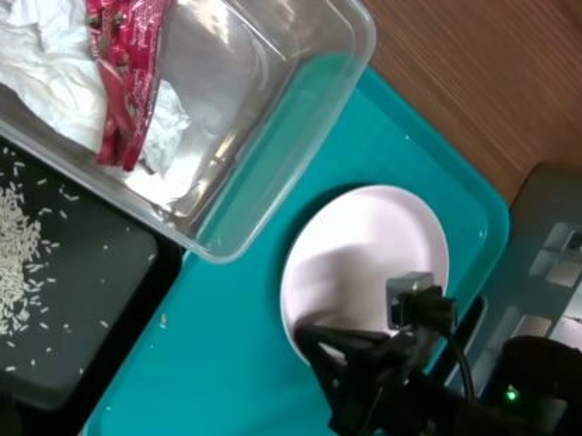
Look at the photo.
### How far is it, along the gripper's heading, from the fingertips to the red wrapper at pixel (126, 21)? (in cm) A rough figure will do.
25 cm

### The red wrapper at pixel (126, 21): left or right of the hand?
left

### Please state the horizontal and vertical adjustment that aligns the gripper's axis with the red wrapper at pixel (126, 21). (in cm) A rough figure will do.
left: 7 cm and up: 8 cm

